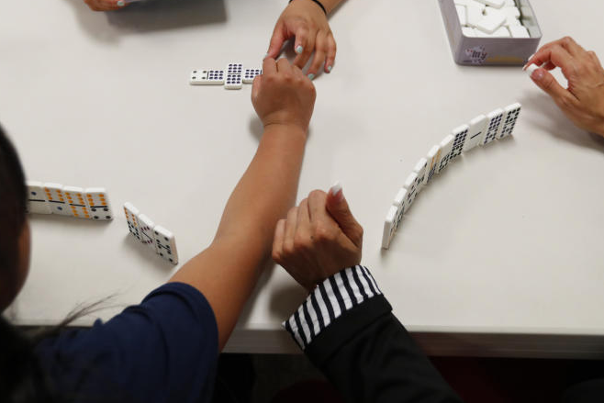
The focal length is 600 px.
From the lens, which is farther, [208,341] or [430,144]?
[430,144]

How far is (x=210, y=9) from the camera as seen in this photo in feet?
3.73

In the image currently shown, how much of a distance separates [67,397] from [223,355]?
1.62ft

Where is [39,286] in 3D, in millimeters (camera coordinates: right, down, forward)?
(-327, 107, 732)

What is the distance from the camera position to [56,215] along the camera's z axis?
815 mm

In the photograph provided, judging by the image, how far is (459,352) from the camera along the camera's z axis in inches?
29.7

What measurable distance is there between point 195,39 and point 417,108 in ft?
1.38

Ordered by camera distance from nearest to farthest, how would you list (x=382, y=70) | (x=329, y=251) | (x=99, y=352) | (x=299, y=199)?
(x=99, y=352), (x=329, y=251), (x=299, y=199), (x=382, y=70)

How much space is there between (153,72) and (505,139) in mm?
587

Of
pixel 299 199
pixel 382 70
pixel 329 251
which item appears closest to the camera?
pixel 329 251

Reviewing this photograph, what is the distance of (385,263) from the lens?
778 millimetres

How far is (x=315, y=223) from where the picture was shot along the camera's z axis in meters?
0.71

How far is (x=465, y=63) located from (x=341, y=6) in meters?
0.28

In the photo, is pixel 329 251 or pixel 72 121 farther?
pixel 72 121

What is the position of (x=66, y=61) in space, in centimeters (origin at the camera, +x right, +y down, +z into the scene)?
(-42, -25, 103)

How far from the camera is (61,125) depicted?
92 centimetres

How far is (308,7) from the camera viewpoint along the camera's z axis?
1.08 m

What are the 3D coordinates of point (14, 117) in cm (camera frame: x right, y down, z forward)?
(-46, -14, 93)

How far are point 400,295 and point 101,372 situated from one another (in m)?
0.37

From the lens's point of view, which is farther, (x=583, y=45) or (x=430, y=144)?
(x=583, y=45)

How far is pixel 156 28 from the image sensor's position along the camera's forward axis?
109 centimetres

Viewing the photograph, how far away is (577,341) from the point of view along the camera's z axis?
730 mm

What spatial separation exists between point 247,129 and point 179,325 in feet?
1.31
